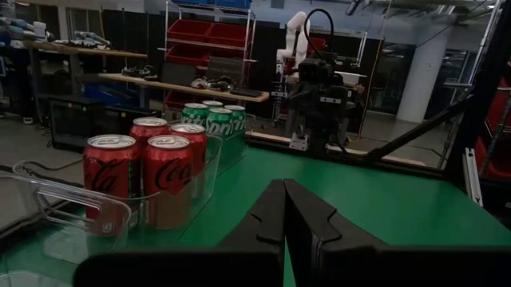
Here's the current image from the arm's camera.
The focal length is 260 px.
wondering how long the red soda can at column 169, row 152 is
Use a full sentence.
From one end to the other, the red soda can at column 169, row 152 is roughly 12.9 cm.
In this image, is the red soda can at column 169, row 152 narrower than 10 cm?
Yes
